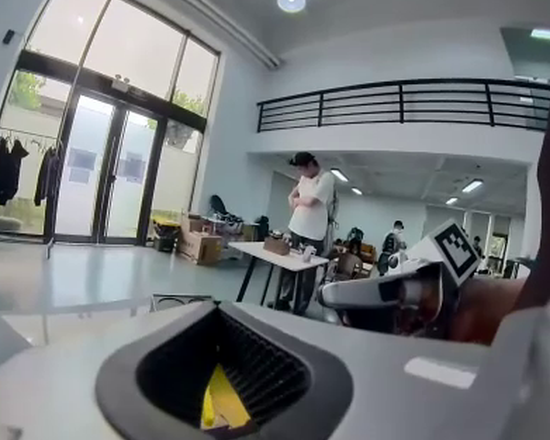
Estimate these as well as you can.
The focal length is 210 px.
Range to pixel <321, 135>? Reply in plain English.
Pixel <321, 135> sits about 3.97 m away.
Range to pixel <151, 235>? Reply in plain English.
Pixel <151, 235> sits about 3.45 m away.
Range to pixel <154, 165>? Reply in plain English.
Pixel <154, 165> sits about 3.23 m away.
Range to pixel <314, 69>? Reply in plain English.
Pixel <314, 69> sits about 4.17 m away.
Range to pixel <182, 80>? Reply in plain English.
Pixel <182, 80> sits about 3.35 m away.
Range to pixel <265, 250>? Reply in plain English.
Pixel <265, 250> sits about 1.93 m away.
Pixel <249, 68> is how far from the camera? Reply in plain English.
Close to 4.38 m.
Can you measure pixel <265, 250> to pixel <321, 135>? Reply in plain English.
Close to 2.95 m.
